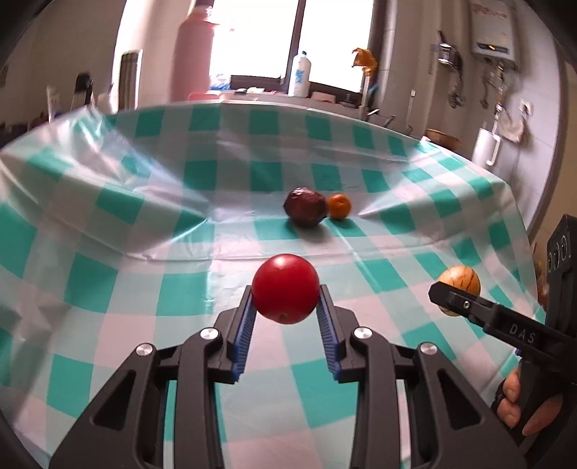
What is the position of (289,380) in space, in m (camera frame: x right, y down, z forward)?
(0.002, 0.108, 0.142)

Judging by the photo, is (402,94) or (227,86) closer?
(227,86)

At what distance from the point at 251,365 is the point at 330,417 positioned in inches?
2.85

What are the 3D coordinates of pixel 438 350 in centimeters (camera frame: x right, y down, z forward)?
(5.6, 4.2, 6.0)

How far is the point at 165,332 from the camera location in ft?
0.51

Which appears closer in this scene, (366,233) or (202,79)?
(366,233)

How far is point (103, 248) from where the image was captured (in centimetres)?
18.4

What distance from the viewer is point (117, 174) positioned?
0.23m

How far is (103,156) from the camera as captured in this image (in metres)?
0.21

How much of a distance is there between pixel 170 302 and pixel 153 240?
0.10 meters

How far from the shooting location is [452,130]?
93.9 cm

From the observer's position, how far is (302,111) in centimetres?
40.1

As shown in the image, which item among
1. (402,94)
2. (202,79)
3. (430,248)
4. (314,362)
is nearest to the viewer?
(314,362)

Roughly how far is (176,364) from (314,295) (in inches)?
2.76

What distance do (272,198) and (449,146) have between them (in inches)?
41.47

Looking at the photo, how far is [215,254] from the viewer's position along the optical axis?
25.0cm

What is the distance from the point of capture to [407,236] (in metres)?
0.35

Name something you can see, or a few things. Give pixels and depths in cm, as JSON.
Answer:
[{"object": "checked cloth", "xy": [108, 274], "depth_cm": 18.2}, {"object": "red tomato", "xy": [285, 289], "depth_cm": 10.1}, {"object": "dark fruit", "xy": [305, 207], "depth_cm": 31.0}, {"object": "small orange", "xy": [339, 206], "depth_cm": 35.0}]
